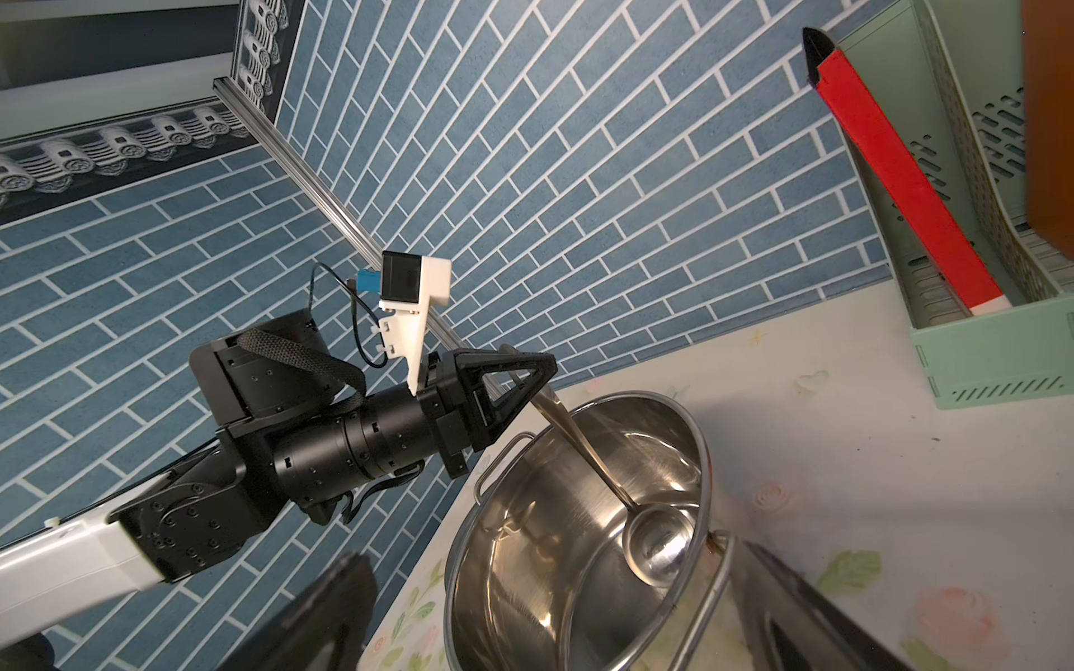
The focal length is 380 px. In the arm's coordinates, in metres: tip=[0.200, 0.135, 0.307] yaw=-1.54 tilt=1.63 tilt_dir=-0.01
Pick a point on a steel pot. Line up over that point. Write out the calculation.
Steel pot: pixel (550, 604)
Spot straight below the gripper: below the image
Gap right in the image ≈ -0.195 m
Gap up in the image ≈ 0.223 m
Image right, in the arm's axes = (cos(yaw), sin(yaw)) = (cos(-1.54), sin(-1.54)) = (0.031, -1.000)
Image up, in the arm's axes = (-sin(yaw), cos(yaw)) = (1.000, 0.031)
Move = gap right × image right + gap up × image up = -0.195 × (0.031, -1.000) + 0.223 × (1.000, 0.031) = (0.217, 0.202) m
Target = tip + move = (0.200, 0.135) + (0.217, 0.202) = (0.417, 0.337) m
Length of the move = √(0.217² + 0.202²) = 0.296 m
Lined up to begin with (within 0.02 m)? 0.296 ≥ 0.02, so no
